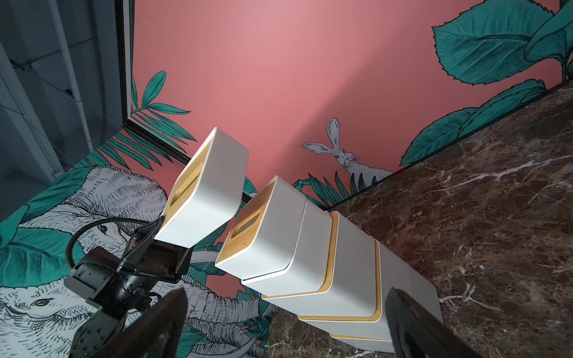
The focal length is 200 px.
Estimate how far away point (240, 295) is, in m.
0.86
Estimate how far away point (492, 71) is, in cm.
44.7
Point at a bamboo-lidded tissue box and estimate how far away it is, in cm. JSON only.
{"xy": [203, 202], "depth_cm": 22.8}
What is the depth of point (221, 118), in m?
0.77
